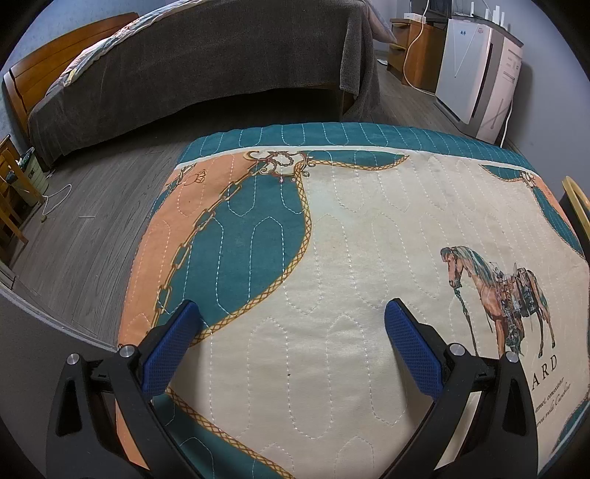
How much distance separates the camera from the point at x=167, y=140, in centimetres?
That's 68.2 cm.
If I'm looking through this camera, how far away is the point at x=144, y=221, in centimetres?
It's about 46.6 cm away.
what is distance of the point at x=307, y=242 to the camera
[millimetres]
The depth is 136 mm.
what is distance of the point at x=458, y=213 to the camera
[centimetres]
Estimated at 14.7 cm.
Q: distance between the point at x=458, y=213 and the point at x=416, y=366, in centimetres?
Around 13.6 cm, point to point.
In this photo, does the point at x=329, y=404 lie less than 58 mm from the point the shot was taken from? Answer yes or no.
no
